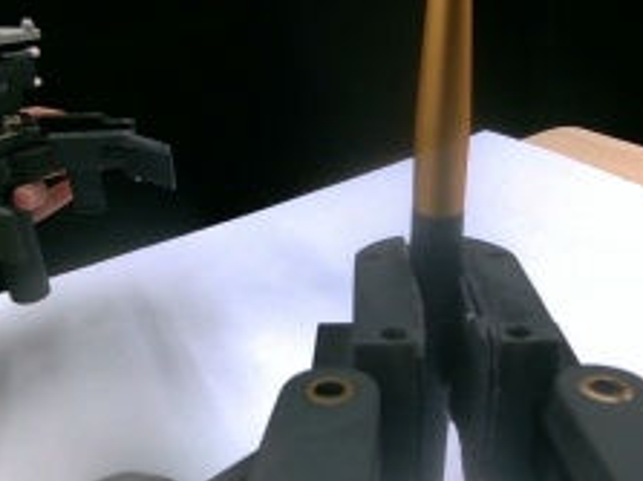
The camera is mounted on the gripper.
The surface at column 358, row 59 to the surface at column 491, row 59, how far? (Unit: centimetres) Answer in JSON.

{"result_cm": 41.7}

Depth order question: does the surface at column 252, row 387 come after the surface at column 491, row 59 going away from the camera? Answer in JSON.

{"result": false}

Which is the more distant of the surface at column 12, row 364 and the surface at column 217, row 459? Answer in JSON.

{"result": "surface at column 12, row 364"}

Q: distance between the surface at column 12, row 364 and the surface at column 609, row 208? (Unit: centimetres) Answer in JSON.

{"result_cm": 43.1}

